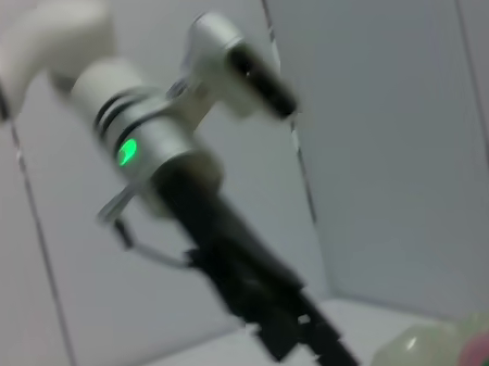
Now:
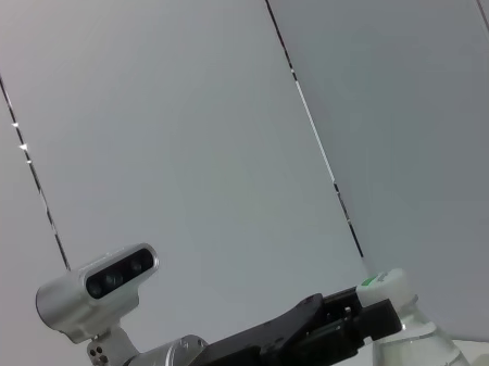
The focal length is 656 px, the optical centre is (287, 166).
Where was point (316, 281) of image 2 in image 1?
[269, 239]
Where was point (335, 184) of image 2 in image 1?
[299, 150]
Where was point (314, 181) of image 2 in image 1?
[279, 144]
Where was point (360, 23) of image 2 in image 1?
out of view
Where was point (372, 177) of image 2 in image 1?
[335, 148]
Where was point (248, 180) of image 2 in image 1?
[215, 135]
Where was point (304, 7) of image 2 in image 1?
out of view
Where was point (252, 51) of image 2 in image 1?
[235, 9]
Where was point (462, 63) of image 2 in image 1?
[435, 53]
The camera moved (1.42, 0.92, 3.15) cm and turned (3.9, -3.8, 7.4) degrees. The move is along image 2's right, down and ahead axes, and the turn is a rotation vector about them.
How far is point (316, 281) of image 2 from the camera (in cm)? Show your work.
Match in image 1: (269, 239)
Lens distortion: small
Without the rotation = (269, 239) rotated by (-3.9, 3.8, -7.4) degrees = (325, 284)
Parallax in x = 325 - 316 = 9 px, too small to triangulate
Depth by eye ≈ 96.7 cm
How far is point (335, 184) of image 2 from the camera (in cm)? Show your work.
Match in image 1: (299, 150)
Lens distortion: small
Without the rotation = (299, 150) rotated by (-3.9, 3.8, -7.4) degrees = (343, 190)
Parallax in x = 343 - 335 = 8 px, too small to triangulate
Depth by eye ≈ 99.7 cm
